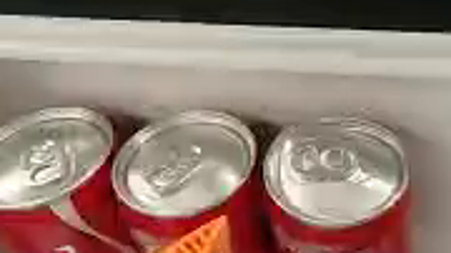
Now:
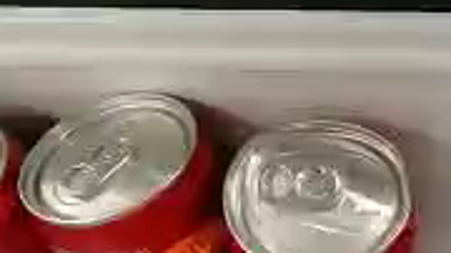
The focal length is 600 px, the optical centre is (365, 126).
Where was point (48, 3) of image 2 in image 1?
[139, 18]
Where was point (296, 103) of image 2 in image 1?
[327, 105]
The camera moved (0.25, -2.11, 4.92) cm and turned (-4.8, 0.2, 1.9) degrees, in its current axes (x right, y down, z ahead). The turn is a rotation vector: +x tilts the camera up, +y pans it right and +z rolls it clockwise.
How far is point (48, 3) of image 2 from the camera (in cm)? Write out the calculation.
In image 1: (139, 18)
Lens distortion: small
Corrected for the turn = (139, 18) rotated by (4.8, -0.2, -1.9) degrees = (128, -27)
Shift in x = 128 − 48 = 80 px
Pixels from centre = 128 − 365 = -237 px
Depth = (focal length × move right − pixels from centre × move ahead) / shift = (600 × 0.25 − (-237) × 4.92) / 80 = (150 − (-1166.04)) / 80 = 1316.04 / 80 = 16.5 cm
